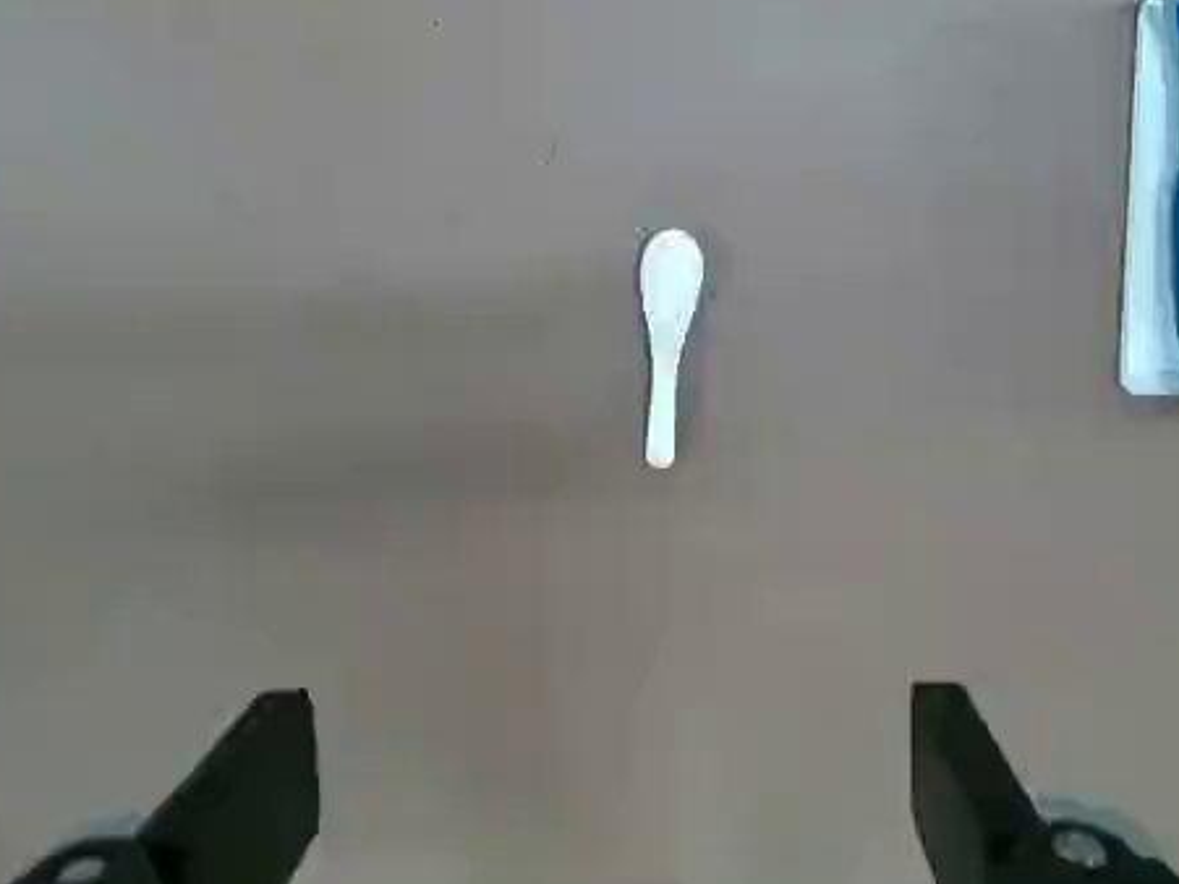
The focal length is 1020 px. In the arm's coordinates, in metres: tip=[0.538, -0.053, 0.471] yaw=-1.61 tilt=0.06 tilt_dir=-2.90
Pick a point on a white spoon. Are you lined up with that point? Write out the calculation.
White spoon: pixel (670, 265)
Where the gripper would land: (654, 301)
Error right in the picture ≈ 0.010 m
Error up in the picture ≈ 0.021 m
Picture right, in the arm's axes = (cos(yaw), sin(yaw)) = (cos(-1.61), sin(-1.61)) = (-0.039, -0.999)
Picture up, in the arm's axes = (-sin(yaw), cos(yaw)) = (0.999, -0.039)
Move = error right · picture right + error up · picture up = 0.010 · (-0.039, -0.999) + 0.021 · (0.999, -0.039) = (0.021, -0.011) m
Target = tip + move = (0.538, -0.053) + (0.021, -0.011) = (0.559, -0.064) m
Length of the move = √(0.021² + (-0.011)²) = 0.024 m
Lined up (within 0.02 m)? 0.024 ≥ 0.02, so no
